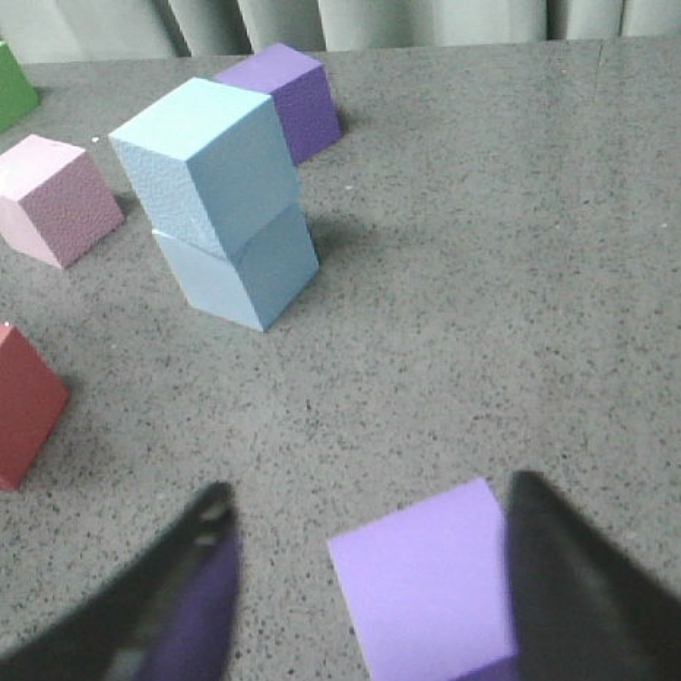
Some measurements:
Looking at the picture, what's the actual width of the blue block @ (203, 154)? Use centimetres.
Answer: It's about 8.3 cm across.
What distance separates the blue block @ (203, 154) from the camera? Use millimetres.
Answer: The blue block @ (203, 154) sits about 336 mm away.
